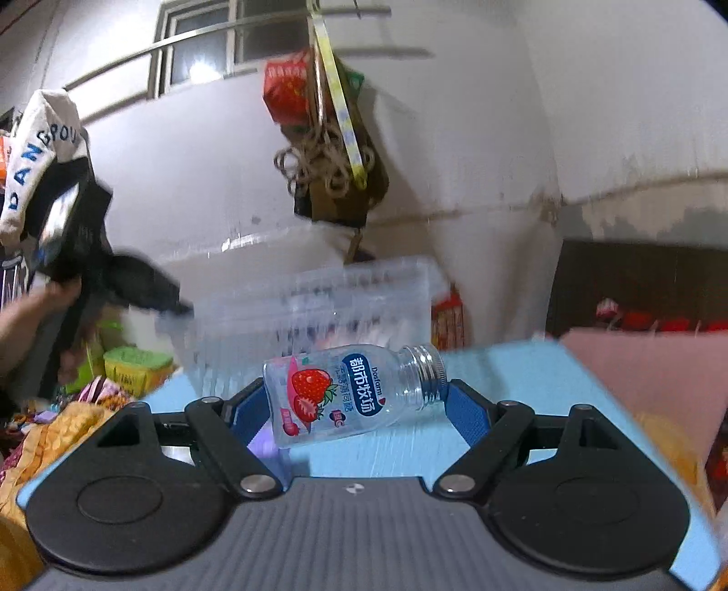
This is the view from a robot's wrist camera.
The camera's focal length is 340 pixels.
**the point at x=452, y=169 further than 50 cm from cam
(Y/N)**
Y

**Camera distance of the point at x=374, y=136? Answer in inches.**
roughly 43.2 in

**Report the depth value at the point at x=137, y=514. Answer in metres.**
roughly 0.039 m

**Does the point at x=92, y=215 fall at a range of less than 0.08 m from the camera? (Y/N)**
N

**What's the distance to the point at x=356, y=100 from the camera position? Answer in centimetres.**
roughly 98.8 cm

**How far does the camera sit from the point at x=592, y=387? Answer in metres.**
roughly 0.272 m

